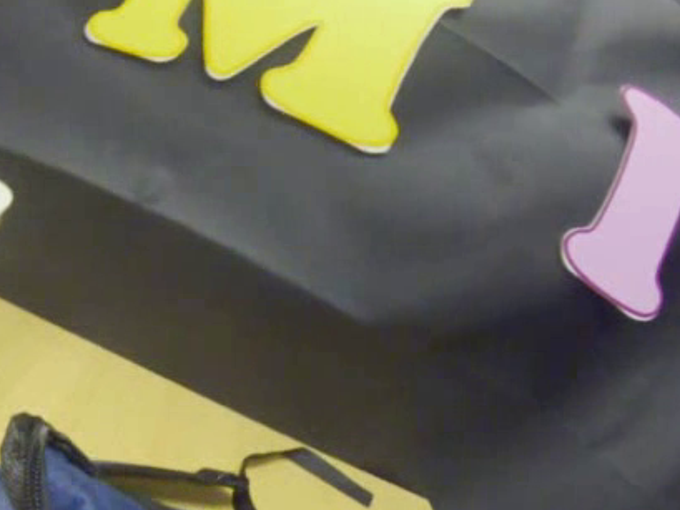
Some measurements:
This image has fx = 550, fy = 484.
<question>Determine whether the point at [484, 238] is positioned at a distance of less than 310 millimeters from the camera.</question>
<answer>No.</answer>
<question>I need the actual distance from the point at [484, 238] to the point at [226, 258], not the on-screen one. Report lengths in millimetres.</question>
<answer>283 millimeters.</answer>
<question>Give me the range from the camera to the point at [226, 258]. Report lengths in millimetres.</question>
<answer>580 millimeters.</answer>
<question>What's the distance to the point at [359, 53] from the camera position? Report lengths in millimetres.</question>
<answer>582 millimeters.</answer>
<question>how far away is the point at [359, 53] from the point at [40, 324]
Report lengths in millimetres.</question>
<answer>511 millimeters.</answer>
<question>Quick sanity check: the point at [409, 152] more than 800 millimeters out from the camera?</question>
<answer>No.</answer>
